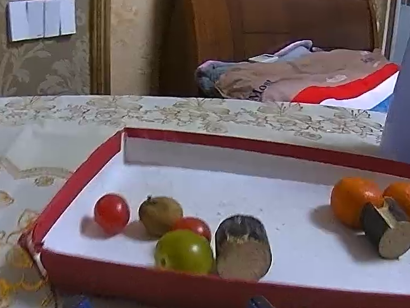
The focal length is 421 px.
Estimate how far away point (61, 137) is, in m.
0.46
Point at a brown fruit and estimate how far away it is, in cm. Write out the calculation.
Pixel: (160, 215)
Endpoints: (142, 225), (177, 202)
Span in pixels = √((177 - 142)² + (225 - 202)²) = 42 px
True span ≈ 2.9 cm
Depth = focal length · true span / span in pixels = 421 · 2.9 / 42 = 29.1 cm
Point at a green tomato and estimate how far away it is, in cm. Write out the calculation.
Pixel: (184, 252)
Endpoints: (155, 245), (213, 255)
Span in pixels = √((213 - 155)² + (255 - 245)²) = 59 px
True span ≈ 3.4 cm
Depth = focal length · true span / span in pixels = 421 · 3.4 / 59 = 24.3 cm
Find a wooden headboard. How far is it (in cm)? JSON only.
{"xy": [257, 0], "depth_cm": 135.9}
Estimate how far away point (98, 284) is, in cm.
23.1
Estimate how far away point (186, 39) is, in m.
1.16
